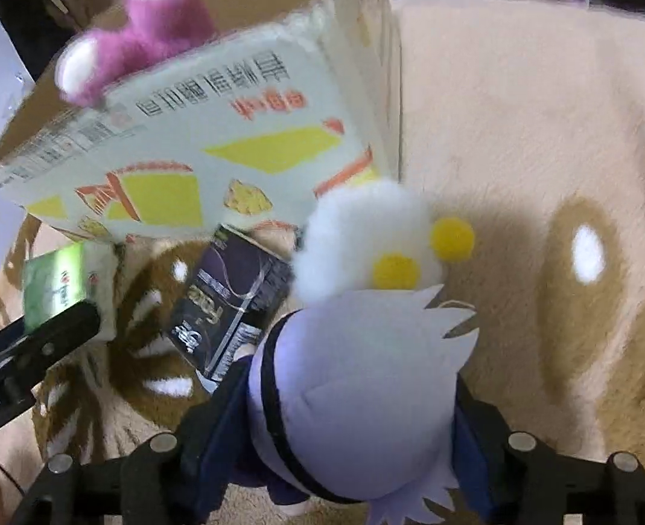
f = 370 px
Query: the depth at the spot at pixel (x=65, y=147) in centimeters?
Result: Roughly 13.1 centimetres from the viewpoint.
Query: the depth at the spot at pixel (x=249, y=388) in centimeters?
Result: It's roughly 9.8 centimetres from the lens.
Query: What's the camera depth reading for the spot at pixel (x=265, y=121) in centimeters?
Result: Somewhere near 11.7 centimetres.
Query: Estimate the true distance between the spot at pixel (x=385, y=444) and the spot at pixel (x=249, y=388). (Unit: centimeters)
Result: Roughly 4.0 centimetres.
